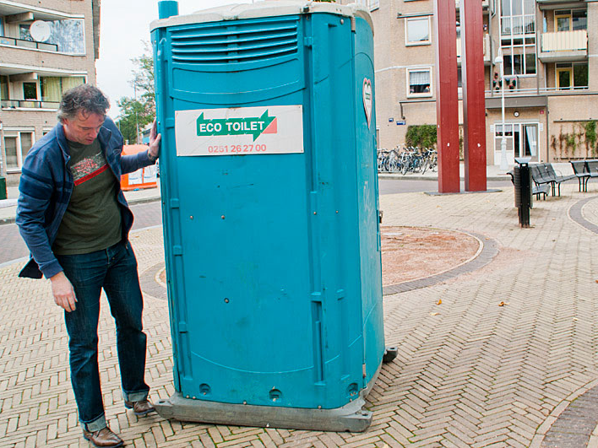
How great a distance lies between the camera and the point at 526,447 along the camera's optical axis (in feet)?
10.7

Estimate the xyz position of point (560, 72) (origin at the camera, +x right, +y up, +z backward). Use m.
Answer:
(17.18, 9.99, -42.27)

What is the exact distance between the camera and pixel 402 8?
133 ft

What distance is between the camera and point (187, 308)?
3706 millimetres

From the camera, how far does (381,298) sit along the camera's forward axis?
4.40 m

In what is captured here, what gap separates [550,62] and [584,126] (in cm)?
530

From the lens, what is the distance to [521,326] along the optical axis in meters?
5.32

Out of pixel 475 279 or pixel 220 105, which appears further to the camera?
pixel 475 279

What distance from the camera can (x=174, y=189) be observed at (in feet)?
11.9

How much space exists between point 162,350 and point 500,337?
8.84 ft

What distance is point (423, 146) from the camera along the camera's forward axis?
132 ft

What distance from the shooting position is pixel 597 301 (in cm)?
604

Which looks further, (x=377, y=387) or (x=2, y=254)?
(x=2, y=254)

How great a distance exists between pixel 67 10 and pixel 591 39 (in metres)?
32.4

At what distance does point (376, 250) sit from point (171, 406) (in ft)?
5.29

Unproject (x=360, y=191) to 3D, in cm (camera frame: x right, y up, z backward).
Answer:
(35, 19, -370)

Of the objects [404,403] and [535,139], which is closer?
[404,403]

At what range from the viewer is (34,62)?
3634 cm

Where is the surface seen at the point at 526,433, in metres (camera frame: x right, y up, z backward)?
(1.21, -1.12, -3.43)

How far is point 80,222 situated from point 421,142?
125 feet

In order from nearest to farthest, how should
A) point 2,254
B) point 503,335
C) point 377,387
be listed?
point 377,387 < point 503,335 < point 2,254

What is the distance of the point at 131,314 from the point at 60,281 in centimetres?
58

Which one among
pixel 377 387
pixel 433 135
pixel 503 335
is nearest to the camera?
pixel 377 387
